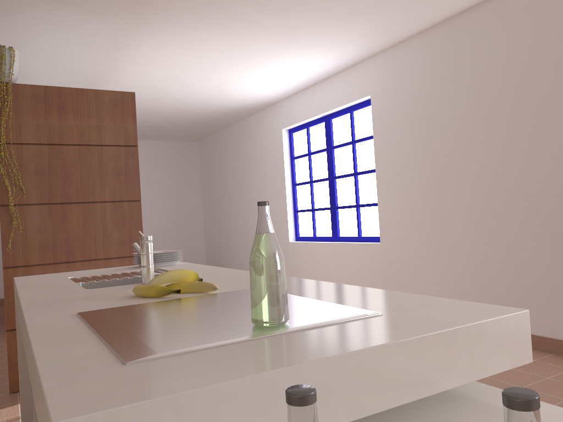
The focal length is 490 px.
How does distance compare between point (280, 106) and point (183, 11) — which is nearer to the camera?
point (183, 11)

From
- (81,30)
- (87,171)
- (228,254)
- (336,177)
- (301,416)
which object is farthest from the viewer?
(228,254)

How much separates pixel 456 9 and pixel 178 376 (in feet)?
12.4

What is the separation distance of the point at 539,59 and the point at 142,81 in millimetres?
3592

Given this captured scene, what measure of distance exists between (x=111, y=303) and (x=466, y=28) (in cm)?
345

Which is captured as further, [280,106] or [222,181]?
[222,181]

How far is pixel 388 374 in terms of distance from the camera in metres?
0.74

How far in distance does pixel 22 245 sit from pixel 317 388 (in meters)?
3.04

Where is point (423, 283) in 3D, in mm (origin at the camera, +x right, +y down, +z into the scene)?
(1226, 631, 4222)

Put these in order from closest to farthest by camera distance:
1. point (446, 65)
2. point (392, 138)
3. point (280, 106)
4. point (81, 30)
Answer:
1. point (81, 30)
2. point (446, 65)
3. point (392, 138)
4. point (280, 106)

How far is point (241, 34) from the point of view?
3.90 m

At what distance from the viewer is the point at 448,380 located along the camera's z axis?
31.7 inches

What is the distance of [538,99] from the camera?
3.25 m

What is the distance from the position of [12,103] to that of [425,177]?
3.16m

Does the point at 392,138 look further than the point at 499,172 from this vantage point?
Yes

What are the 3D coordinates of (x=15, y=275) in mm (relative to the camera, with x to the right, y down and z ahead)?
(-1717, 413, 3142)

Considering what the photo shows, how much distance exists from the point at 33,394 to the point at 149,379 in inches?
14.6

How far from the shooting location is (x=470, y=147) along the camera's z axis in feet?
12.2

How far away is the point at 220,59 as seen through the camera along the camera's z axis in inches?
175

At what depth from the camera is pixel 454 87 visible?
151 inches

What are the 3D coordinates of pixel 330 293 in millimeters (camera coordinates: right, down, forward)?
(127, 214, 1269)

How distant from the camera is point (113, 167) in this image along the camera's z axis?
137 inches

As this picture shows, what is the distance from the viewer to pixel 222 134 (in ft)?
25.7
